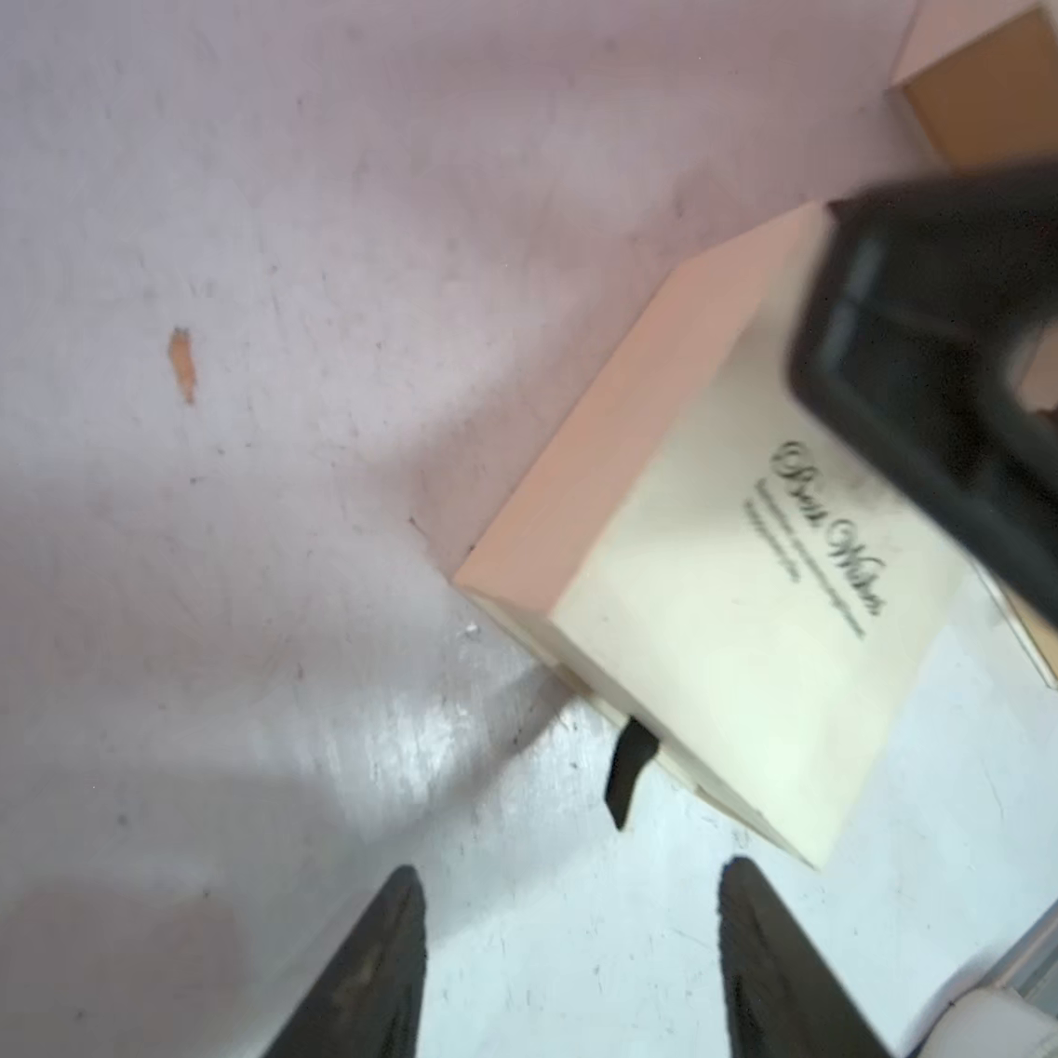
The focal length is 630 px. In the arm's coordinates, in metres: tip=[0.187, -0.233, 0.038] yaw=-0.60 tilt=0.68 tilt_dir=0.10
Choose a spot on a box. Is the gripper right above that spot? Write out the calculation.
Box: pixel (700, 555)
Where the gripper would land: (487, 827)
Error right in the picture: about 0.018 m
Error up in the picture: about 0.050 m
Picture right, in the arm's axes = (cos(yaw), sin(yaw)) = (cos(-0.60), sin(-0.60)) = (0.825, -0.565)
Picture up, in the arm's axes = (-sin(yaw), cos(yaw)) = (0.565, 0.825)
Move = error right * picture right + error up * picture up = 0.018 * (0.825, -0.565) + 0.050 * (0.565, 0.825) = (0.043, 0.031) m
Goal = tip + move = (0.187, -0.233) + (0.043, 0.031) = (0.230, -0.202) m
Distance to move = sqrt(0.043^2 + 0.031^2) = 0.053 m
Lined up (within 0.02 m)? 0.053 >= 0.02, so no
